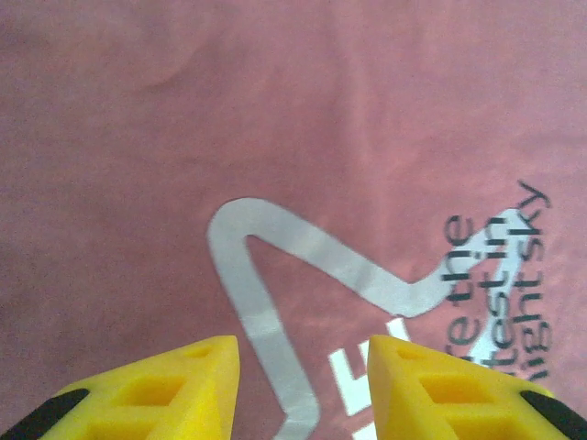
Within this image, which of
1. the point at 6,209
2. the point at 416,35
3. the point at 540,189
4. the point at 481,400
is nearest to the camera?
the point at 481,400

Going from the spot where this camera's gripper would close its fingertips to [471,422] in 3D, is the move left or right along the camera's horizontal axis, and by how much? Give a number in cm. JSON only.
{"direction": "right", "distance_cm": 2.7}

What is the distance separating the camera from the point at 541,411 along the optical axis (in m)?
0.057

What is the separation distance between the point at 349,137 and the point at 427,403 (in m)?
0.093

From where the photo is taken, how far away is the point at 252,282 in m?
0.116

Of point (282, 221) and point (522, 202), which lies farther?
point (522, 202)

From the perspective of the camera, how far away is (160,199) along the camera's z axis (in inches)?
4.23

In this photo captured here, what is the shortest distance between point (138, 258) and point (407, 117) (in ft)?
0.355

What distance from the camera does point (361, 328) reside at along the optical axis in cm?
12.9

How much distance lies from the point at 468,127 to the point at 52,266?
0.512ft

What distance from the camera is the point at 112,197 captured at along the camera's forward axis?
0.338ft

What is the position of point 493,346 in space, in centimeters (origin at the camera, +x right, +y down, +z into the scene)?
(8.2, 5.3, 15.0)

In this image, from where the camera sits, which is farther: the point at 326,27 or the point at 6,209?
the point at 326,27

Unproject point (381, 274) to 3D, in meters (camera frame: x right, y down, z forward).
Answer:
(0.031, 0.020, 0.132)

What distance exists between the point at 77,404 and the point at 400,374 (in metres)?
0.058

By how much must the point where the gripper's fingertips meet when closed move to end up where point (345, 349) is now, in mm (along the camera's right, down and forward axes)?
(15, 10, 33)

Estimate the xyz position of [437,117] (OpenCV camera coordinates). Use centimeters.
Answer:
(5.6, -4.1, 14.4)

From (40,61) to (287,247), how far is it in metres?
0.089

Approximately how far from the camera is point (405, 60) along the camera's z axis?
0.140 m

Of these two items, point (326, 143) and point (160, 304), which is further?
point (326, 143)

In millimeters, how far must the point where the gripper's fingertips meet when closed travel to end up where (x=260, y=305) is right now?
28

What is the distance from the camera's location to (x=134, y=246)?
10.5 centimetres

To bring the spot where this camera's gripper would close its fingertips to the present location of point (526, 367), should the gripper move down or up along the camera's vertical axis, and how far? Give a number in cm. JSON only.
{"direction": "down", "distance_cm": 2.9}

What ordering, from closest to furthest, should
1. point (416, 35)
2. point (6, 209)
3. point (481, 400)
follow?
point (481, 400) → point (6, 209) → point (416, 35)

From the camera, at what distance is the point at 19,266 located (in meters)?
0.095

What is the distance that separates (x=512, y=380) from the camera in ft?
0.220
